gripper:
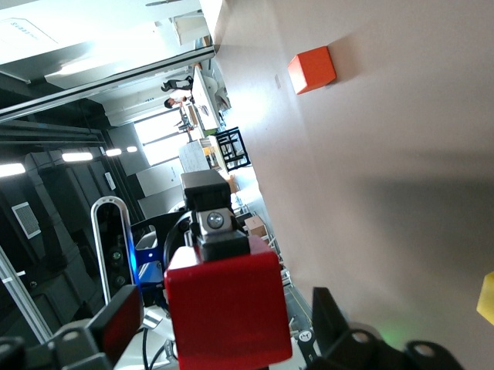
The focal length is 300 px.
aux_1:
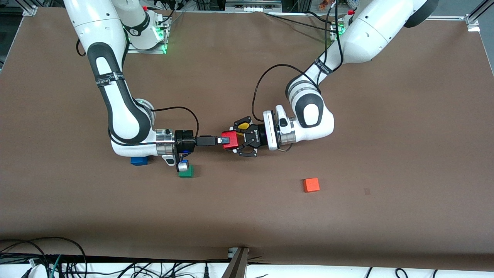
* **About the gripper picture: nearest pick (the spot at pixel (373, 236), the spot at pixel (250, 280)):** spot at pixel (250, 280)
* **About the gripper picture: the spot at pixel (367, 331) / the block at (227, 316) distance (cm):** 7.0
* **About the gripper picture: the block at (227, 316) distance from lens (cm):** 15.0
